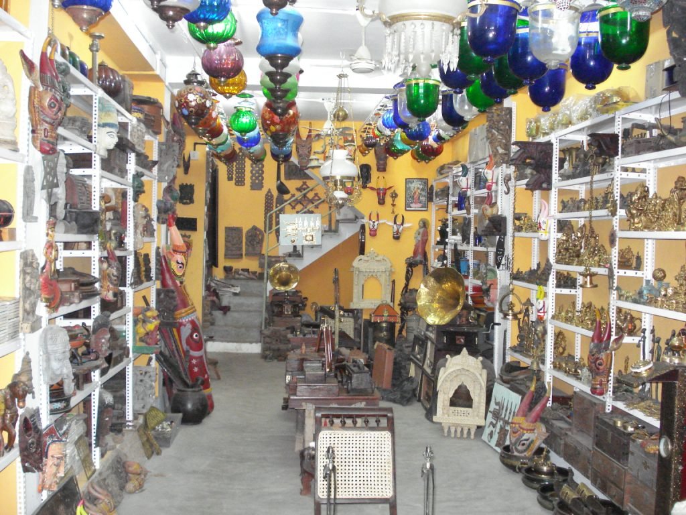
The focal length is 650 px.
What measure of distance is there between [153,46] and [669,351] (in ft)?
17.0

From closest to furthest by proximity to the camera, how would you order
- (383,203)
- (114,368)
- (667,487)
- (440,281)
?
1. (667,487)
2. (114,368)
3. (440,281)
4. (383,203)

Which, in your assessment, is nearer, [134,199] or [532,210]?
[134,199]

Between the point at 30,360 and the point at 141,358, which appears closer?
the point at 30,360

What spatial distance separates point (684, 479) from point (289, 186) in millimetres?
10058

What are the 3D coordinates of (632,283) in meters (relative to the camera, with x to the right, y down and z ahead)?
(2.21, 0.20, 4.94)

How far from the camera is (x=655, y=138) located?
406 cm

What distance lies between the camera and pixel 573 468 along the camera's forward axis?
478 centimetres

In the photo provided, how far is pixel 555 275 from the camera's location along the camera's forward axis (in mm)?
5402

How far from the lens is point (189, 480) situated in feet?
16.0

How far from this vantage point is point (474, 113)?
4.10m

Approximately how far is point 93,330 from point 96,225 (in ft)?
2.24

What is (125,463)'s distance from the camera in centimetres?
471

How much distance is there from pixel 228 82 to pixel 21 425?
8.47ft

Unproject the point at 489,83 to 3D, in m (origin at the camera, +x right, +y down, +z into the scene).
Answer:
(0.76, -0.90, 3.35)

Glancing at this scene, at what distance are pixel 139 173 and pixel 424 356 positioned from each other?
3.64 meters

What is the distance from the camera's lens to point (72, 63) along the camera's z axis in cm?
396

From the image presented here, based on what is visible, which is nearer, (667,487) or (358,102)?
(667,487)

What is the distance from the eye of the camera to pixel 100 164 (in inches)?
170

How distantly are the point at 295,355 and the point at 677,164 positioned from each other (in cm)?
349

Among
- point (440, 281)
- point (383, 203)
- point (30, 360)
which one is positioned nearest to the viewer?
point (30, 360)

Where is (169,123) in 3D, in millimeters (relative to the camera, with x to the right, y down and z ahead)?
(-1801, -1390, 6727)

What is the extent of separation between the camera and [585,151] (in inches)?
197
